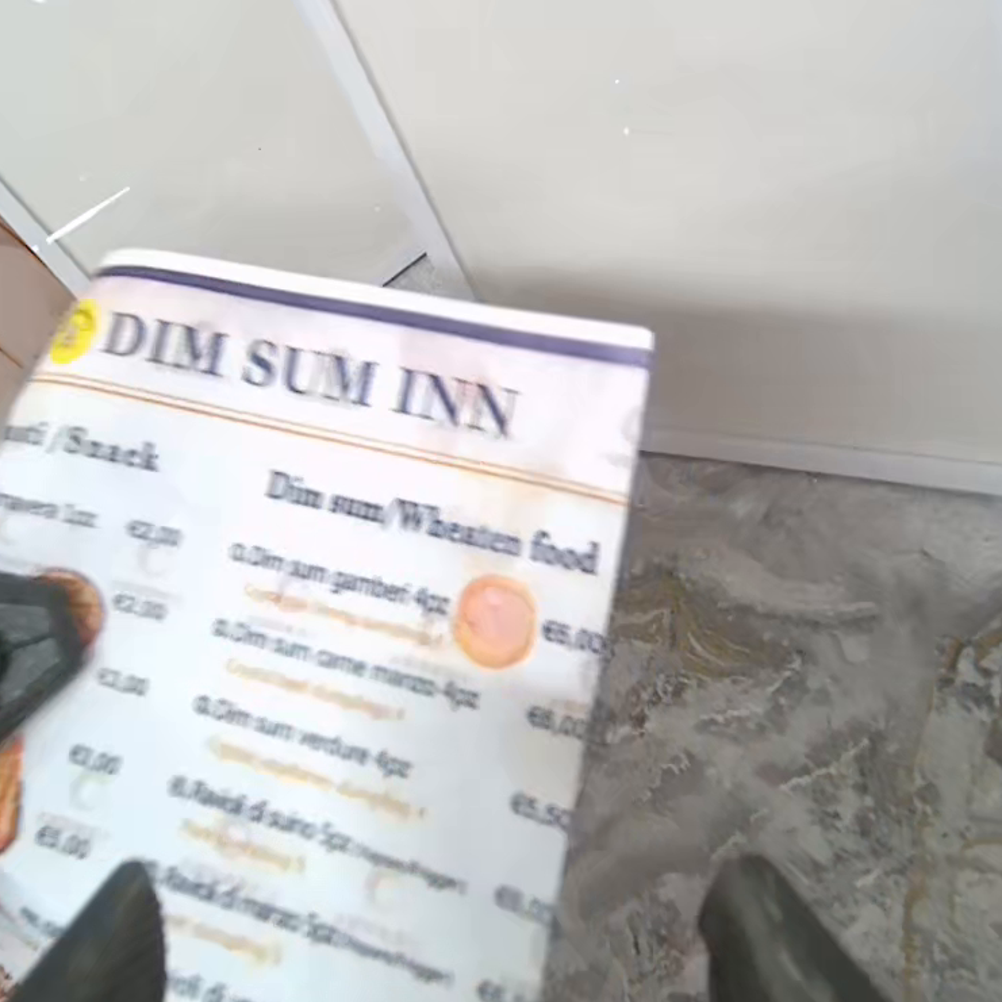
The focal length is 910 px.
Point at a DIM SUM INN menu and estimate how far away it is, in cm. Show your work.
Position in the image: (307, 478)
Edges: (45, 711), (571, 805)
Size in the image = √((571 - 45)² + (805 - 711)²) = 534 px
Actual size ≈ 8.9 cm
Distance = focal length × actual size / size in the image = 910 × 8.9 / 534 = 15.2 cm
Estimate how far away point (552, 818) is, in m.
0.139
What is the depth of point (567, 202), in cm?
25.6
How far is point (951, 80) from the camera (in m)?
0.181
